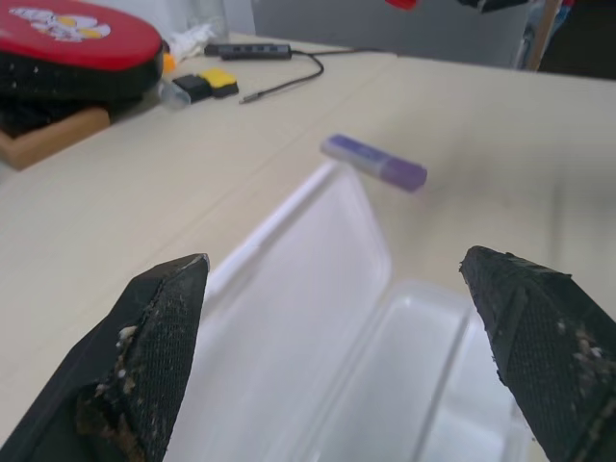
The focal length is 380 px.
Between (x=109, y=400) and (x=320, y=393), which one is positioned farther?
(x=320, y=393)

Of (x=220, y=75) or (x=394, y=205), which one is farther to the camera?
(x=220, y=75)

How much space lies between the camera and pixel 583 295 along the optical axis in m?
0.069

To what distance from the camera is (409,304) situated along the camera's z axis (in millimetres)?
245

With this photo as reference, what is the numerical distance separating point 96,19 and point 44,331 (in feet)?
1.500

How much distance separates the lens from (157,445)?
0.067 metres

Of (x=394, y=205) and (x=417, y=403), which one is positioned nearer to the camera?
(x=417, y=403)

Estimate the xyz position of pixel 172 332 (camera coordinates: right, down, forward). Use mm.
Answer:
(-27, 19, 75)

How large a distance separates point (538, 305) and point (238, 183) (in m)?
0.331

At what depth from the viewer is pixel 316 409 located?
0.199 metres

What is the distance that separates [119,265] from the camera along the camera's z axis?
300 millimetres

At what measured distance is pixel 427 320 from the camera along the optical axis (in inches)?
9.25

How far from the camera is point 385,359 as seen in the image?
0.218m

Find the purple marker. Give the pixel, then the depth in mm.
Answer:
(375, 162), 361 mm

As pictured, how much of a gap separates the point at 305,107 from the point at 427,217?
26.6 cm

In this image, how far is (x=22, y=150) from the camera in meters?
0.428

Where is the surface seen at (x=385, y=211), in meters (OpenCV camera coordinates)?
(0.064, -0.019, 0.318)

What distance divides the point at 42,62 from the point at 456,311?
0.474m
